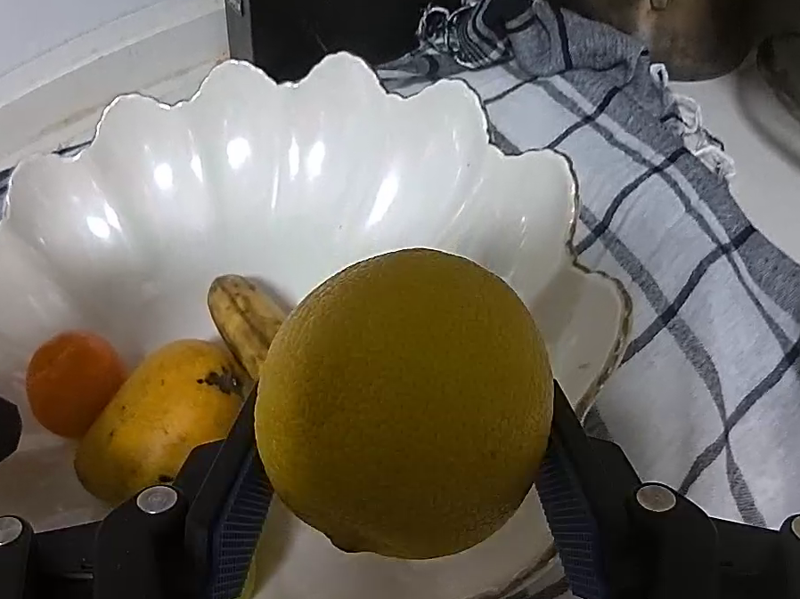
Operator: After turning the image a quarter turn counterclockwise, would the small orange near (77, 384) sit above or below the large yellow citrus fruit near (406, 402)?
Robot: Below
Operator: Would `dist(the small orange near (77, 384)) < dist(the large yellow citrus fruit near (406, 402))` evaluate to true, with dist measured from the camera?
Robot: No
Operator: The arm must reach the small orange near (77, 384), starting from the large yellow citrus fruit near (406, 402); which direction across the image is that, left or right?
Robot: Left
